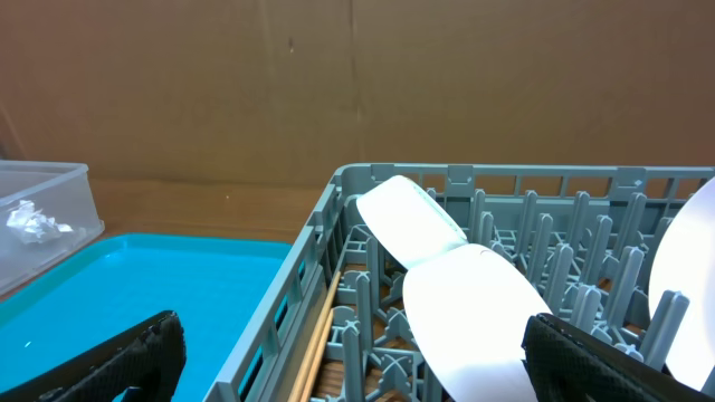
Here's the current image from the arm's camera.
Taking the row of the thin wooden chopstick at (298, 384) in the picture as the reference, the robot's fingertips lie above it.
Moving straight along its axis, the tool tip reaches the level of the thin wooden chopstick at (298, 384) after 11cm.
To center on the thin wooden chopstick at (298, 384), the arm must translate left.
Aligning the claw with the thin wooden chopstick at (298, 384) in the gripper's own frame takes 4cm to the left and 16cm down.
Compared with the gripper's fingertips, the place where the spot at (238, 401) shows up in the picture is lower.
